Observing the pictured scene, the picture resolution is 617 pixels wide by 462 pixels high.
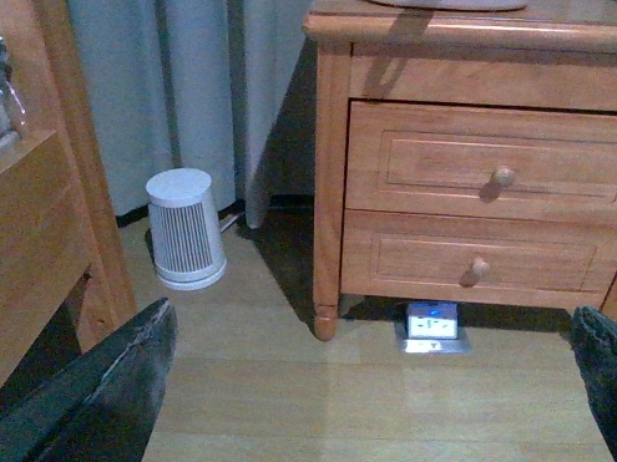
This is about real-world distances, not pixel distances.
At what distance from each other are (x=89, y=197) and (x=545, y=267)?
60.1 centimetres

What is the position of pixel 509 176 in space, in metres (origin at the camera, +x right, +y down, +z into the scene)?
(0.253, -0.069, 0.614)

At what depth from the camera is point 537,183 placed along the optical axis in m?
0.624

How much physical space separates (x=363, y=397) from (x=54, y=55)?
0.574 m

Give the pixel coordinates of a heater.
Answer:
(186,228)

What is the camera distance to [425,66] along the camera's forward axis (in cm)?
56.1

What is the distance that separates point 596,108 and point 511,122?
0.099 m

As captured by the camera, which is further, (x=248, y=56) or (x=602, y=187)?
(x=248, y=56)

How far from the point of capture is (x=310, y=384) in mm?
742

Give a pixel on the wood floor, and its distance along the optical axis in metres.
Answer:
(306, 410), 0.708 metres

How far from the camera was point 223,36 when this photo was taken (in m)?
0.864

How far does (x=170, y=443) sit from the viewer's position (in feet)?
2.194

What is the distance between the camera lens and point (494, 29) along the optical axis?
20.48 inches

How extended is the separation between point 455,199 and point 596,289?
10.35 inches

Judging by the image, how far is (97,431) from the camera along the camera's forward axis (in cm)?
7.2

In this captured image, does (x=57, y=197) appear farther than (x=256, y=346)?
No

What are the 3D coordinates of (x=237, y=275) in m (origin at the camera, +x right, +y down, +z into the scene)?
(-0.134, 0.084, 0.952)

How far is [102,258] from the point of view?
0.587m

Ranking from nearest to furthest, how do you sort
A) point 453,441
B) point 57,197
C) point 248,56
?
point 57,197 → point 453,441 → point 248,56
